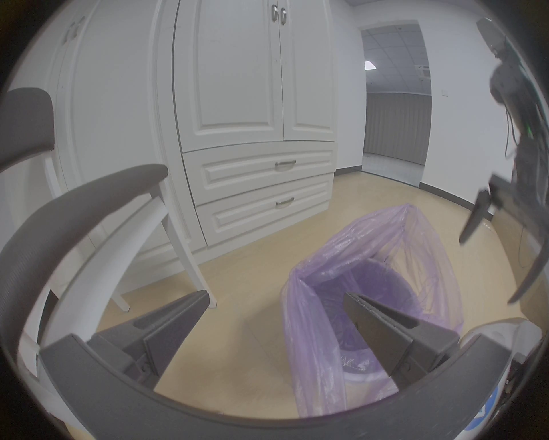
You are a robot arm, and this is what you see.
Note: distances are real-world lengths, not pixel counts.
(1) Point (354, 146) and point (222, 308): distance? A rough figure will do.
Solution: 2348 mm.
(2) Is it more than 3000 mm from the camera to point (359, 187)? Answer yes or no.
Solution: No.
(3) Give the depth of point (277, 193) relative to the camera. A rough figure will do.
Solution: 668 mm.
